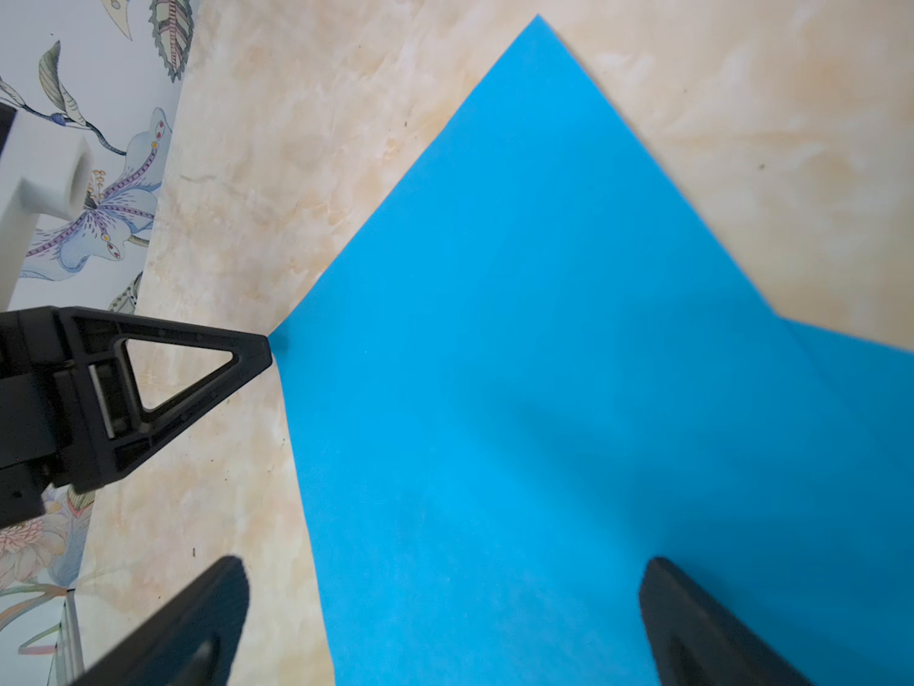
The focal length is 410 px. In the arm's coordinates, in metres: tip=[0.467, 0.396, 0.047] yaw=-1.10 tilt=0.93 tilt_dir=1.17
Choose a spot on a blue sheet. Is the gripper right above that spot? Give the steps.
Blue sheet: pixel (561, 407)
Going straight down, the gripper lands at: (518, 563)
Offset right in the image ≈ 0.016 m
Offset up in the image ≈ 0.041 m
Image right, in the arm's axes = (cos(yaw), sin(yaw)) = (cos(-1.10), sin(-1.10)) = (0.454, -0.891)
Image up, in the arm's axes = (-sin(yaw), cos(yaw)) = (0.891, 0.454)
Move = offset right × image right + offset up × image up = 0.016 × (0.454, -0.891) + 0.041 × (0.891, 0.454) = (0.044, 0.004) m
New position = tip + move = (0.467, 0.396) + (0.044, 0.004) = (0.511, 0.400) m
Length of the move = √(0.044² + 0.004²) = 0.044 m
Lined up (within 0.02 m)? 0.044 ≥ 0.02, so no
